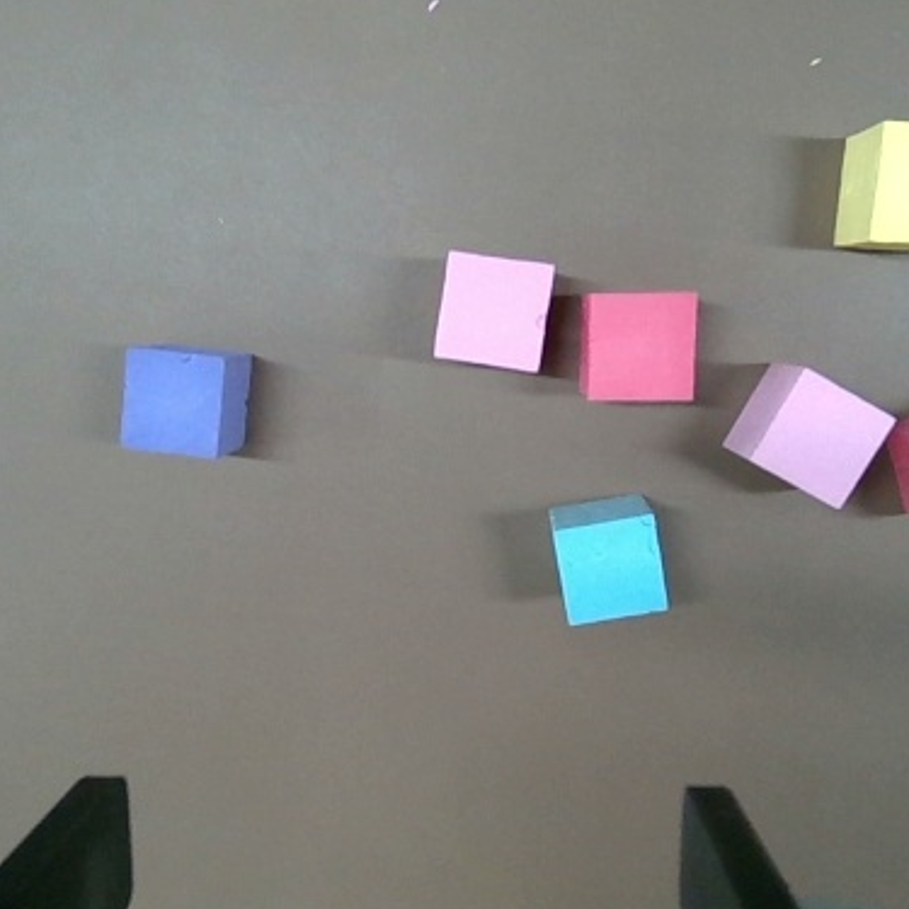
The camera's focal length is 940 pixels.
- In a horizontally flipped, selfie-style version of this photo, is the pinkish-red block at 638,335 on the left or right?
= left
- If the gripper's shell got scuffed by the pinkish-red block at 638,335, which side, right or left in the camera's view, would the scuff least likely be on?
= left
